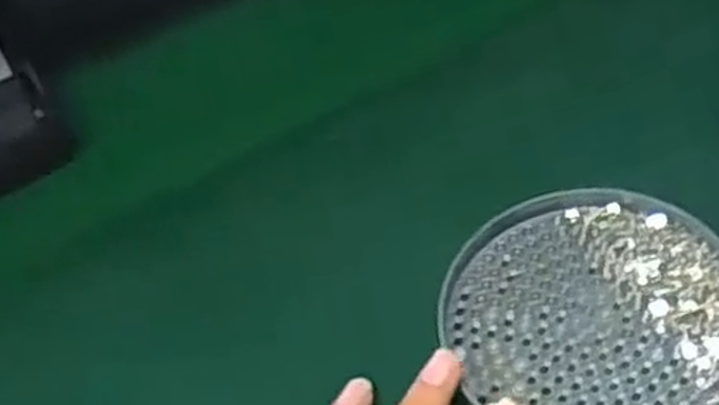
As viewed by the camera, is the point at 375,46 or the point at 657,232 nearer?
the point at 657,232

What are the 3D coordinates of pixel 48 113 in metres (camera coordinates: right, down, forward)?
(-0.150, -0.043, 0.487)

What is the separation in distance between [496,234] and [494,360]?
0.057 m

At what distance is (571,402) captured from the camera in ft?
1.154

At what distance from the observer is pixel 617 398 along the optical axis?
1.149 ft

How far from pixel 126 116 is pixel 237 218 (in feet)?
0.247

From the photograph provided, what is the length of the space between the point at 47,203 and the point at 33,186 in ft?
0.034

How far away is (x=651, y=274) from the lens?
37.6 centimetres

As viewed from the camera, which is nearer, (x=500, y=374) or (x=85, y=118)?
(x=500, y=374)

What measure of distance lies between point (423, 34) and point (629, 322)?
219 millimetres

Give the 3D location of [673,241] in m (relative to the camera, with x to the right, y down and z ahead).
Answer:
(0.123, 0.015, 0.380)

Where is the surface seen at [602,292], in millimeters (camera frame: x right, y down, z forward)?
(94, 35, 377)

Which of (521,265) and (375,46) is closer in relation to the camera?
(521,265)

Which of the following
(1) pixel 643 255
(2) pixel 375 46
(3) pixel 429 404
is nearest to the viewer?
(3) pixel 429 404

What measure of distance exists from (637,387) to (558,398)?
0.095 feet

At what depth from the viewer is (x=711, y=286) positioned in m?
0.365

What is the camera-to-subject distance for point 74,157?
19.50 inches

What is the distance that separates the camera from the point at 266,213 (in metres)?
0.507

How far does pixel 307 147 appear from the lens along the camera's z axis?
1.689 ft

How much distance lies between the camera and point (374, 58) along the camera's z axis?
530 mm

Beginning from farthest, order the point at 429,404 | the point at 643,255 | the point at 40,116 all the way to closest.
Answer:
the point at 40,116, the point at 643,255, the point at 429,404

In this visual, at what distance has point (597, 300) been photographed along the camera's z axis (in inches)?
14.79

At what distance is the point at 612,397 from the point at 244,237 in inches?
8.71
